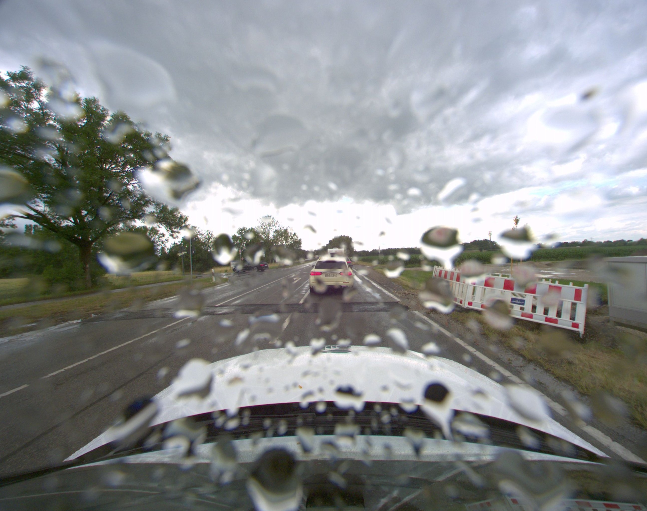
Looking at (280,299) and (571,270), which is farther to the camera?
(571,270)

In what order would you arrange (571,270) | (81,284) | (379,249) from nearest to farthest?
(81,284) → (571,270) → (379,249)

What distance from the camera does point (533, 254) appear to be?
41.7 metres

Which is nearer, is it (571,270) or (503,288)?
(503,288)

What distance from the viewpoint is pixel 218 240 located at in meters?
62.5

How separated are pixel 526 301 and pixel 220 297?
37.8 ft

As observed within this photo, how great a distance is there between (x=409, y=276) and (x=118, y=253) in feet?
210

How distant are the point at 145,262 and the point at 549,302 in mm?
73421

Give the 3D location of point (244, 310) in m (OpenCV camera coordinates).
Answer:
(-2.43, 1.62, 7.08)

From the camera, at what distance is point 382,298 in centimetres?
851

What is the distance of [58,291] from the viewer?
14.7 metres

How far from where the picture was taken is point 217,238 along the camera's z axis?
6326 centimetres

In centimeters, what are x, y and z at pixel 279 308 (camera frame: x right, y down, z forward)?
(-147, 163, 734)

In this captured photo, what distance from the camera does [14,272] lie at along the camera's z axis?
54.7m

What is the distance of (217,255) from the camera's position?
63319mm

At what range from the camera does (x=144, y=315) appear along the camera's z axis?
23.1 feet

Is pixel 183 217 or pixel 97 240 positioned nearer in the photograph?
pixel 97 240

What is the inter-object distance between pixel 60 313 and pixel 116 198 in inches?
599

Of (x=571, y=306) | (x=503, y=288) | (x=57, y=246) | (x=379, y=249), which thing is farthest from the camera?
(x=57, y=246)

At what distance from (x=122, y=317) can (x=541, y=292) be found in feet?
35.6

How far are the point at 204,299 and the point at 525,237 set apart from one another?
16107 millimetres

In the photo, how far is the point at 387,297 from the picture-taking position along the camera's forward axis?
8598 millimetres

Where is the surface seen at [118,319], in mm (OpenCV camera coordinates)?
(-5844, 1815, 6749)
